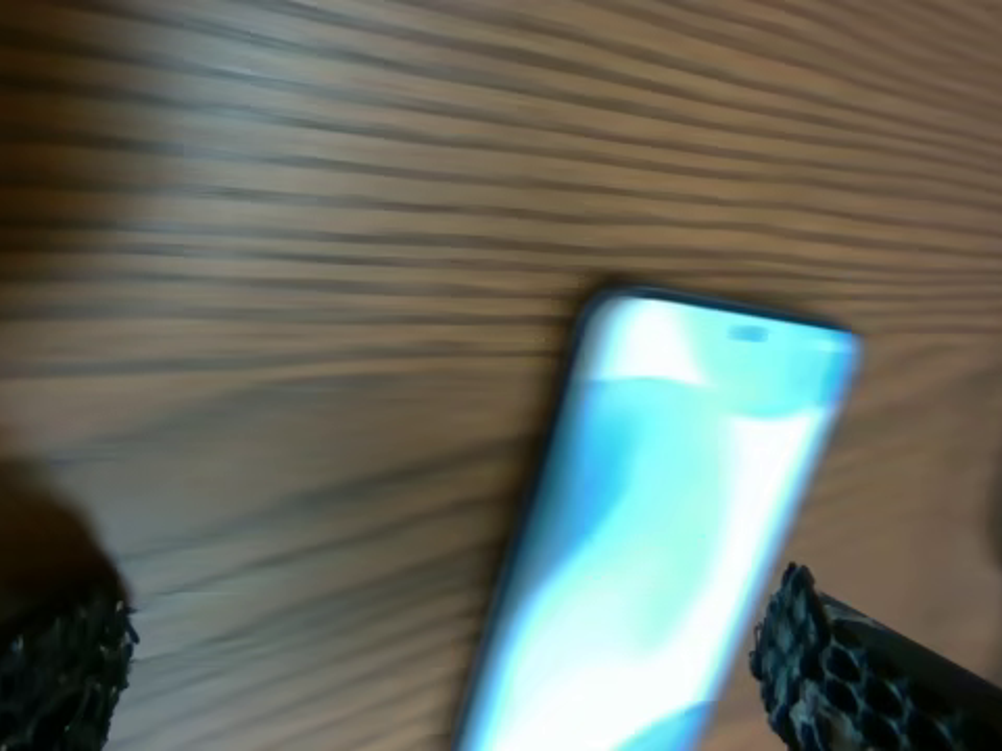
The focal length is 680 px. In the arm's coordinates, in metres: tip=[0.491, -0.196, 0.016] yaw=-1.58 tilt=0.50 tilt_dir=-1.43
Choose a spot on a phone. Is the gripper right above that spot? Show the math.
Phone: pixel (708, 378)
Where the gripper would land: (378, 526)
Gap right in the image: about 0.064 m
Gap up in the image: about 0.019 m
Image right, in the arm's axes = (cos(yaw), sin(yaw)) = (cos(-1.58), sin(-1.58)) = (-0.009, -1.000)
Image up, in the arm's axes = (-sin(yaw), cos(yaw)) = (1.000, -0.009)
Move = gap right * image right + gap up * image up = 0.064 * (-0.009, -1.000) + 0.019 * (1.000, -0.009) = (0.018, -0.064) m
Goal = tip + move = (0.491, -0.196) + (0.018, -0.064) = (0.509, -0.260) m
Distance to move = sqrt(0.018^2 + (-0.064)^2) = 0.066 m
Lined up (within 0.02 m)? 0.066 >= 0.02, so no
